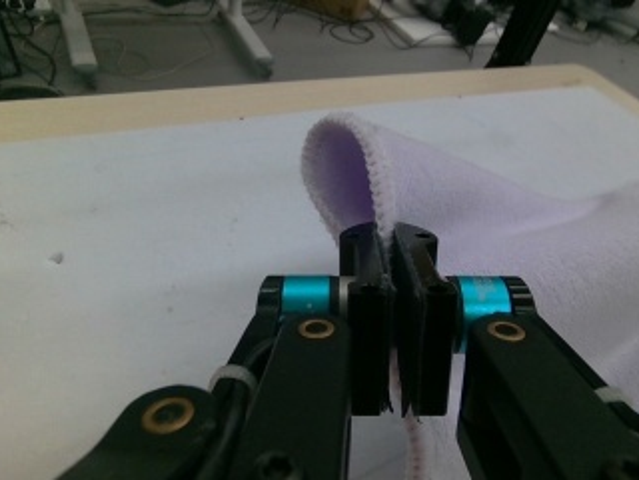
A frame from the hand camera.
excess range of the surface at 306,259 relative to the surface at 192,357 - 4.5 centimetres.
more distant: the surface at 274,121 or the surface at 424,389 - The surface at 274,121.
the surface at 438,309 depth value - 7.7 centimetres.
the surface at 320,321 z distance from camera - 7.2 centimetres.
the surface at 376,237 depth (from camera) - 10.5 centimetres.
